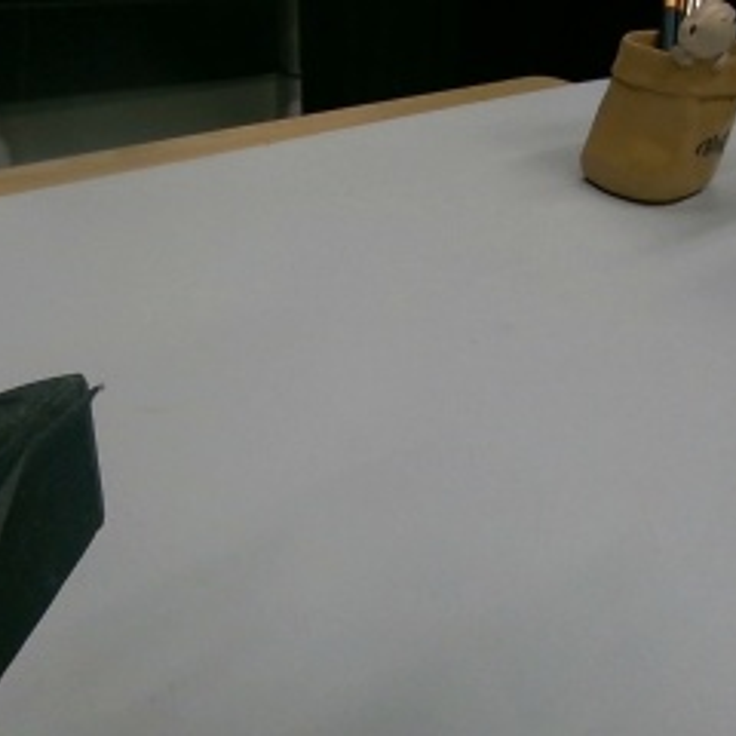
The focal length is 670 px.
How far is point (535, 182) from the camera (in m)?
0.400
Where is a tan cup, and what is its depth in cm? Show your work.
Pixel: (670, 105)
Endpoints: (607, 92), (728, 135)
Span in pixels = √((728 - 607)² + (135 - 92)²) = 128 px
Physical span ≈ 7.0 cm
Depth = focal length · physical span / span in pixels = 670 · 7.0 / 128 = 36.6 cm
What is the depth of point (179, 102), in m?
1.680
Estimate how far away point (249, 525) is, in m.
0.185
